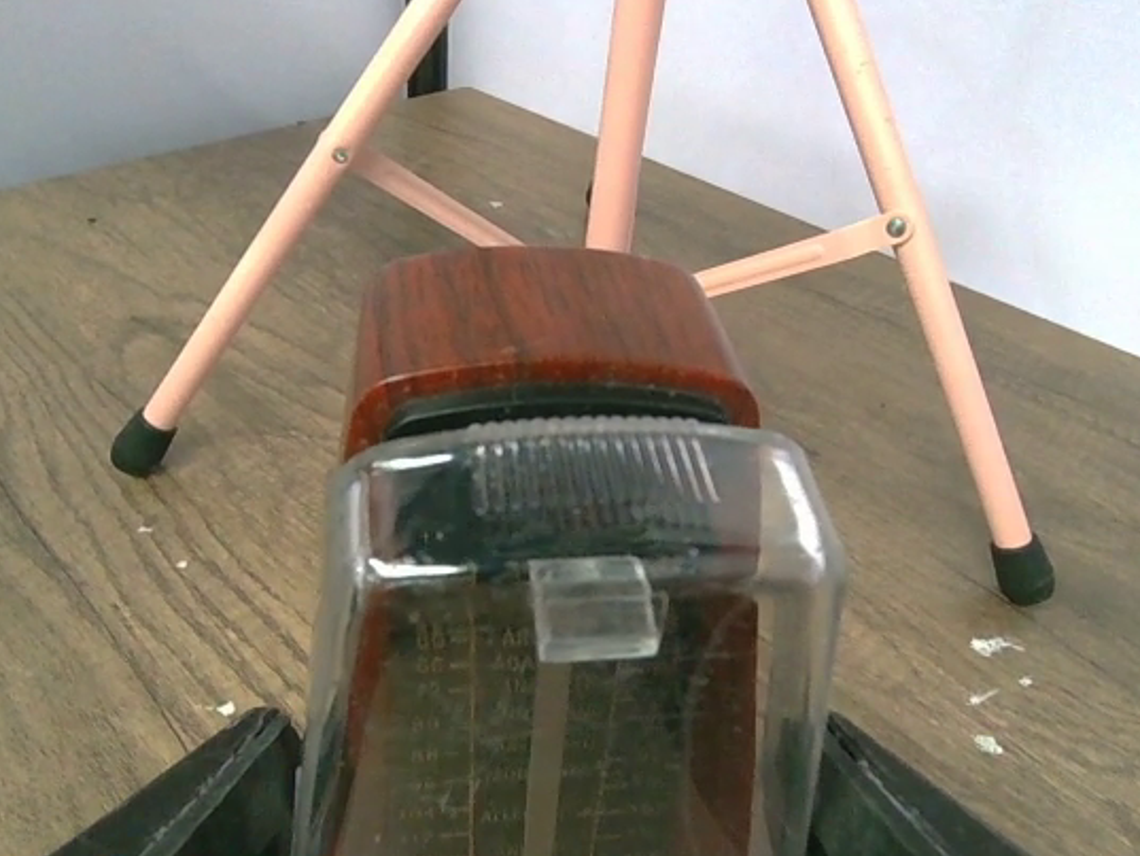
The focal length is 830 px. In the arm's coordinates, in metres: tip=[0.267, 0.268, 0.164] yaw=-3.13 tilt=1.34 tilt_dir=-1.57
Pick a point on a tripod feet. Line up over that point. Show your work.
Tripod feet: pixel (1022, 570)
Spot straight below the gripper: (544, 762)
Gap right in the image: about 0.193 m
Gap up in the image: about 0.170 m
Image right, in the arm's axes = (cos(yaw), sin(yaw)) = (cos(-3.13), sin(-3.13)) = (-1.000, -0.012)
Image up, in the arm's axes = (-sin(yaw), cos(yaw)) = (0.012, -1.000)
Move = gap right * image right + gap up * image up = 0.193 * (-1.000, -0.012) + 0.170 * (0.012, -1.000) = (-0.191, -0.172) m
Goal = tip + move = (0.267, 0.268) + (-0.191, -0.172) = (0.076, 0.096) m
Distance to move = sqrt((-0.191)^2 + (-0.172)^2) = 0.257 m
Lined up before moving (within 0.02 m)? 0.257 >= 0.02, so no
